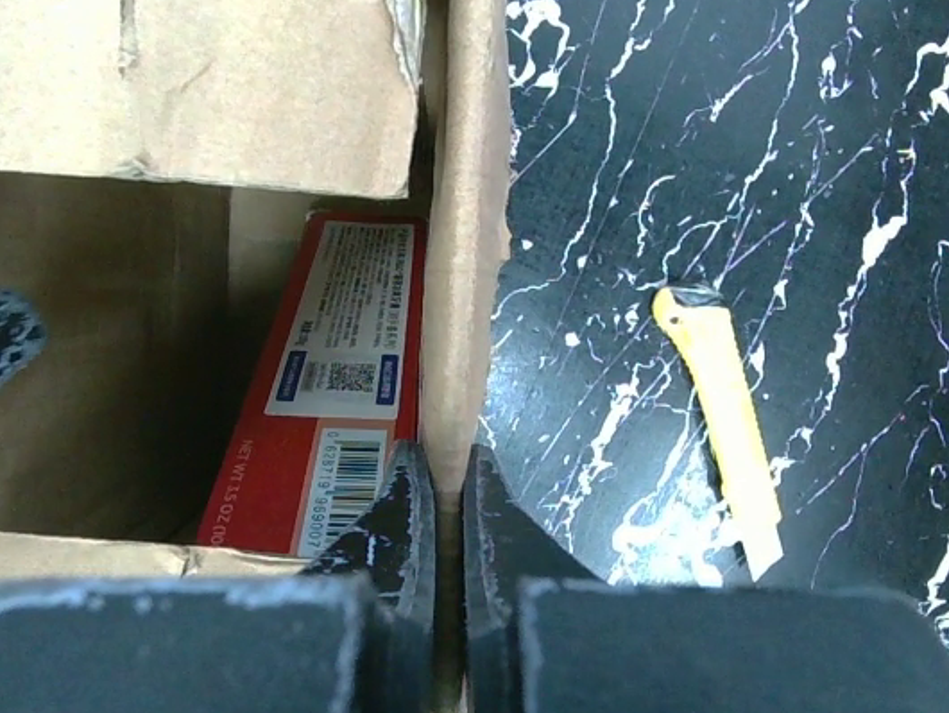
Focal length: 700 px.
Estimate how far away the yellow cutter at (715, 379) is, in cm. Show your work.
Physical size ≈ 14.4 cm
Opposite edges: (680, 285), (781, 553)
Apparent size = √((781 - 680)² + (553 - 285)²) = 286 px
Distance = focal length · physical size / apparent size = 700 · 14.4 / 286 = 35.2 cm
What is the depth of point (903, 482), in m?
0.346
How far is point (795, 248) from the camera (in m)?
0.330
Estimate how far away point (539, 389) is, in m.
0.331
